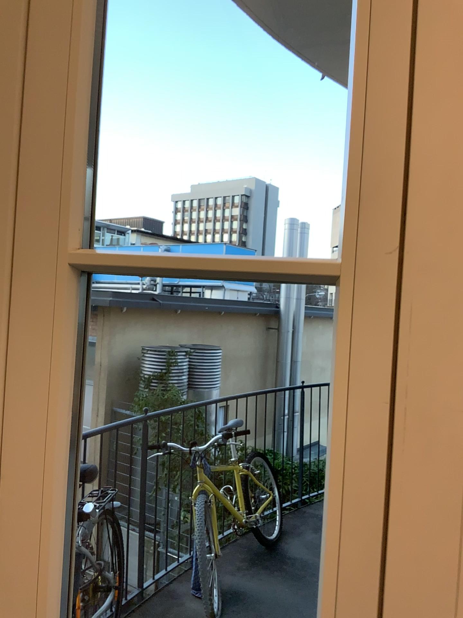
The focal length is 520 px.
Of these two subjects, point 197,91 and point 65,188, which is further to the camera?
point 197,91

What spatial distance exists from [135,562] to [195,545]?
712mm

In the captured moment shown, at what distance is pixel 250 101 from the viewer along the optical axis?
2.79m

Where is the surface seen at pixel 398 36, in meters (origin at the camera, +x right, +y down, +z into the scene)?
(0.20, -0.31, 0.61)

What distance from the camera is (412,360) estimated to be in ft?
1.94

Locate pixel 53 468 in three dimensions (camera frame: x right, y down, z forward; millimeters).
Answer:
(-243, 227, 707)

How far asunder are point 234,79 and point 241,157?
0.38 m

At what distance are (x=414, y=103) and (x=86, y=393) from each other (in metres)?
0.82

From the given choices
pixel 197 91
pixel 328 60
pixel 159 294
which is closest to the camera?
pixel 159 294

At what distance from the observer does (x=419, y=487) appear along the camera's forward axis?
1.92ft

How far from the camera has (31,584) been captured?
712 mm

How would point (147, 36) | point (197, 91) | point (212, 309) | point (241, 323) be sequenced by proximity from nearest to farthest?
point (147, 36), point (197, 91), point (212, 309), point (241, 323)

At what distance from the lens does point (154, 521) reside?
6.07 feet

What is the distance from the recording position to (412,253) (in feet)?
1.96

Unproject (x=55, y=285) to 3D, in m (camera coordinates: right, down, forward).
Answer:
(-0.24, -0.02, 0.71)

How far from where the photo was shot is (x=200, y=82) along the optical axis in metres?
2.06

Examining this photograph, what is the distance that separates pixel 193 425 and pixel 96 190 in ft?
3.82

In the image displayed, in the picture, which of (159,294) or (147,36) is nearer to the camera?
(147,36)

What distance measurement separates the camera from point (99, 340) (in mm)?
1399

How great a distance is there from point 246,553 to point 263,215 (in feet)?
7.08

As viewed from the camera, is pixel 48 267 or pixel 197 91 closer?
pixel 48 267

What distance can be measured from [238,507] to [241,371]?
78 centimetres

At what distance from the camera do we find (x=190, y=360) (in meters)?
2.14
